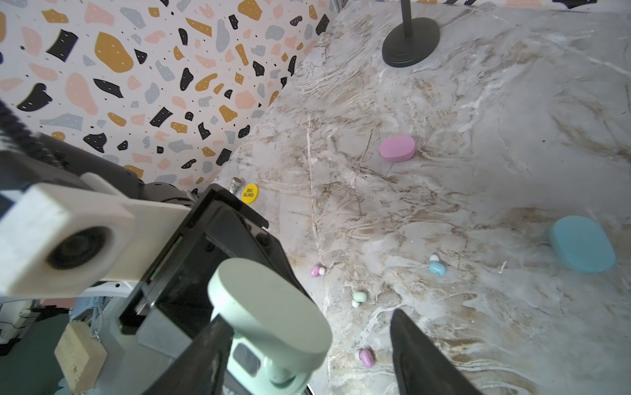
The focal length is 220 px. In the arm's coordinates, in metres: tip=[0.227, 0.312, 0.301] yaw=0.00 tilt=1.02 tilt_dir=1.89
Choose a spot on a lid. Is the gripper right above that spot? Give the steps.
Lid: at (273, 307)
Spot straight below the gripper: (312, 322)
Gap right in the picture ~ -0.010 m
Gap up in the picture ~ 0.004 m
Picture right, in the arm's axes = (cos(yaw), sin(yaw)) = (cos(0.00), sin(0.00)) = (1.000, 0.000)
Picture up, in the arm's axes = (-sin(yaw), cos(yaw)) = (0.000, 1.000)
Move = gap right * picture right + gap up * picture up = -0.010 * (1.000, 0.000) + 0.004 * (0.000, 1.000) = (-0.010, 0.004) m
Goal = tip + move = (0.227, 0.312) + (-0.010, 0.004) = (0.217, 0.316) m
Distance to move = sqrt((-0.010)**2 + 0.004**2) = 0.011 m
Lined up (within 0.02 m)? 0.011 < 0.02, so yes
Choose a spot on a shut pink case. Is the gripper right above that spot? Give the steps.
Shut pink case: at (397, 147)
Spot straight below the gripper: (312, 322)
Gap right in the picture ~ 0.042 m
Gap up in the picture ~ 0.253 m
Picture right, in the arm's axes = (cos(yaw), sin(yaw)) = (cos(0.00), sin(0.00)) = (1.000, 0.000)
Picture up, in the arm's axes = (-sin(yaw), cos(yaw)) = (0.000, 1.000)
Move = gap right * picture right + gap up * picture up = 0.042 * (1.000, 0.000) + 0.253 * (0.000, 1.000) = (0.042, 0.253) m
Goal = tip + move = (0.227, 0.312) + (0.042, 0.253) = (0.269, 0.565) m
Distance to move = sqrt(0.042**2 + 0.253**2) = 0.256 m
Lined up (within 0.02 m)? 0.256 >= 0.02, so no
